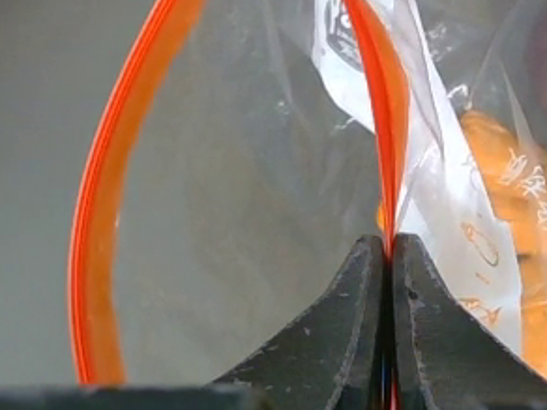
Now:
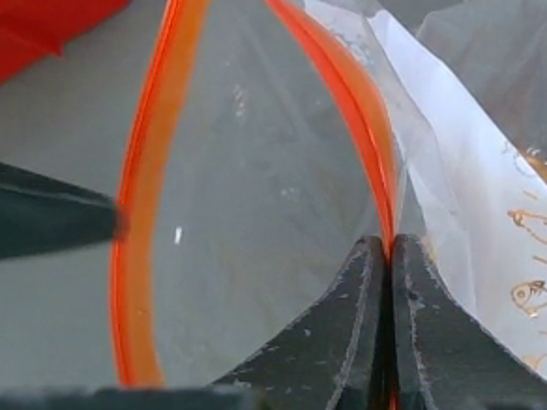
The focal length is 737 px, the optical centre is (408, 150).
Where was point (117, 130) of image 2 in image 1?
[33, 97]
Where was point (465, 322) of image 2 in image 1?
on the gripper
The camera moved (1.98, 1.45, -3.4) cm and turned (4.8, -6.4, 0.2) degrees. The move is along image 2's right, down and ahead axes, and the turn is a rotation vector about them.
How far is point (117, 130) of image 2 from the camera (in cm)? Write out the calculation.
Match in image 1: (33, 97)
Lens distortion: small
Corrected for the turn = (33, 97) rotated by (-4.8, 6.4, -0.2) degrees = (132, 161)
Shift in y = 161 - 130 = 31 px
Pixels from centre = 161 - 150 = 11 px
Depth = (focal length × move down - pixels from centre × move ahead) / shift = (737 × 1.45 - 11 × (-3.4)) / 31 = (1068.65 - (-37.4)) / 31 = 1106.05 / 31 = 35.7 cm
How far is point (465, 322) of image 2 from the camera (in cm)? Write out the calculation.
Match in image 1: it moves with the camera, so can't triangulate
Estimated depth ≈ 9.8 cm
